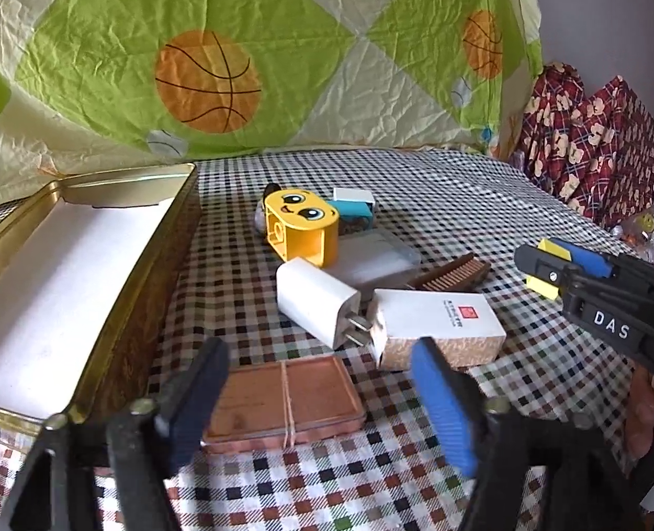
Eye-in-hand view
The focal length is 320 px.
range to the brown comb @ <454, 271>:
0.238 m
closer to camera (the yellow face block @ <302, 229> vs the cyan block @ <354, 211>):
the yellow face block
the spot at <295, 436> z-depth:
0.123 m
the spot at <541, 206> range from camera:
0.429 m
the white carton @ <438, 329> to the white charger @ <315, 302> straight line:
0.069 m
